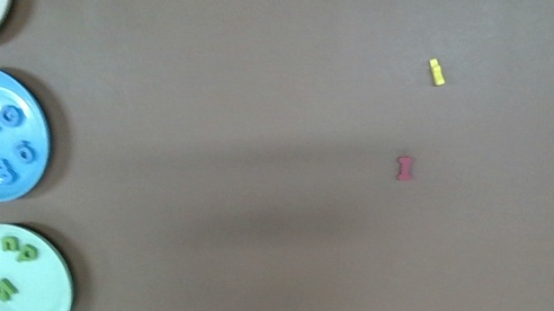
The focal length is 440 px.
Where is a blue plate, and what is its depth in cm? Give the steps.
Pixel: (6, 136)
Opposite edges: (6, 74), (6, 200)
Apparent size = 200 - 74 = 126 px
True size ≈ 18.6 cm
Distance from the camera = focal length × true size / apparent size = 440 × 18.6 / 126 = 65.0 cm
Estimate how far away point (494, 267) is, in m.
0.598
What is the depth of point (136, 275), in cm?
67.2
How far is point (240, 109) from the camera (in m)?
0.600
